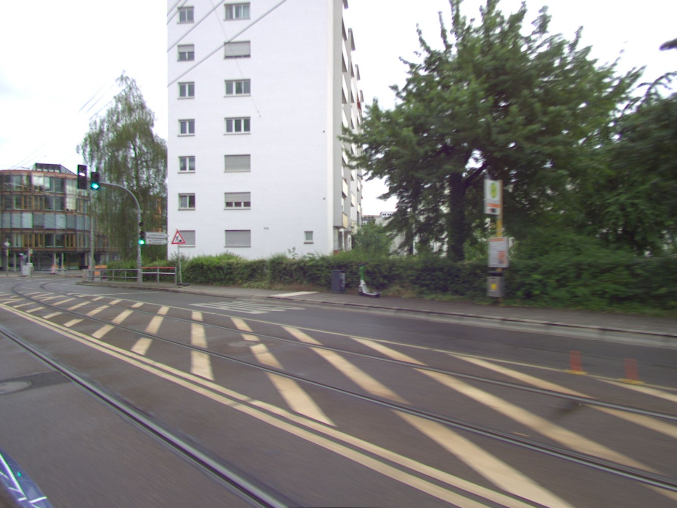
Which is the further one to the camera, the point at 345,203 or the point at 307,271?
the point at 345,203

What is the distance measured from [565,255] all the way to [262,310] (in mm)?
9016

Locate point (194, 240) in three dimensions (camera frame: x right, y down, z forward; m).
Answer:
(-10.99, -1.00, 32.14)

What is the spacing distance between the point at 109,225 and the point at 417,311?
33.1 meters

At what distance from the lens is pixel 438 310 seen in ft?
38.4

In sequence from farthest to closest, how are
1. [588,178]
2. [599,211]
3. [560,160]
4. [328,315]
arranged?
1. [599,211]
2. [560,160]
3. [588,178]
4. [328,315]

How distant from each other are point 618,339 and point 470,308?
4061 mm

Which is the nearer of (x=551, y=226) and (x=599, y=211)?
(x=551, y=226)

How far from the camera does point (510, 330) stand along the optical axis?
30.9 feet

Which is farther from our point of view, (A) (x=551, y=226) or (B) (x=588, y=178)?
(A) (x=551, y=226)

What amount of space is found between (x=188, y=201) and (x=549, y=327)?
28894 millimetres

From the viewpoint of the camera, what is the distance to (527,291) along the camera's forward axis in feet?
38.9

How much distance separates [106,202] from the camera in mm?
36166

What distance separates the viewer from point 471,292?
13297 millimetres

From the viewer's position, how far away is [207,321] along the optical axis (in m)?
10.7

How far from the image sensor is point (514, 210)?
14.2 meters

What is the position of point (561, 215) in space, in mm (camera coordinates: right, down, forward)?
(9232, -1554, 17477)

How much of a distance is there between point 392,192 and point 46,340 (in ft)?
44.4

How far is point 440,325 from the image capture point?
1015 centimetres

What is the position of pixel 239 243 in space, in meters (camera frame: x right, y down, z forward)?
(-7.46, -0.79, 31.68)

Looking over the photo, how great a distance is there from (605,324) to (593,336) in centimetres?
66

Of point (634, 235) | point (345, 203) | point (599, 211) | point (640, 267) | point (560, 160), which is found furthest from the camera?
point (345, 203)

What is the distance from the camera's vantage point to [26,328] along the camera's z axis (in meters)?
9.74
